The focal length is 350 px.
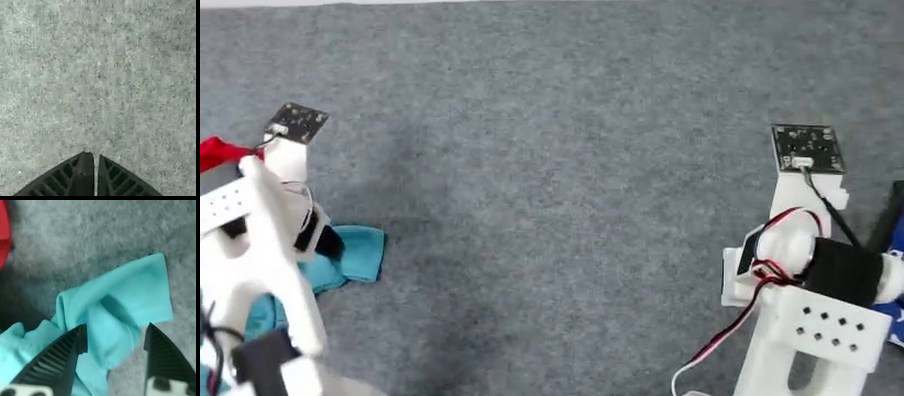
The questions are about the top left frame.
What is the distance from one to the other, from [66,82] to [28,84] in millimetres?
26

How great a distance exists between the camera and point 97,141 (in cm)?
24.5

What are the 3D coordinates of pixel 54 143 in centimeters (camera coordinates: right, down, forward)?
(-3.0, 3.2, 24.5)

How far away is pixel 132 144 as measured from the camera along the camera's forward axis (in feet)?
0.80

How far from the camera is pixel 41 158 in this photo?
247 millimetres

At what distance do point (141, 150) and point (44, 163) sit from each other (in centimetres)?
7.0

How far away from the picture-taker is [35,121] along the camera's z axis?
0.800 feet

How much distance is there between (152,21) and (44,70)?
80mm

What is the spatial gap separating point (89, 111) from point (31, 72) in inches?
1.85

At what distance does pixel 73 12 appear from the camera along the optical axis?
233 millimetres

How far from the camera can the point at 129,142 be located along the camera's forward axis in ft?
0.80

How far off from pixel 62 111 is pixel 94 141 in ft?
0.10

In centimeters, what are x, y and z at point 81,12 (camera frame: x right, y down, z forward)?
(-1.1, -5.7, 23.2)

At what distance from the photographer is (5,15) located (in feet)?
0.77

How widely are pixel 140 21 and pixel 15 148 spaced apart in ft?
0.41

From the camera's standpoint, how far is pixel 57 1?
232mm

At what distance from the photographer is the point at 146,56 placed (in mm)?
236

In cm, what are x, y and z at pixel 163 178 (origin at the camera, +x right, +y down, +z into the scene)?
(4.7, 5.8, 24.6)
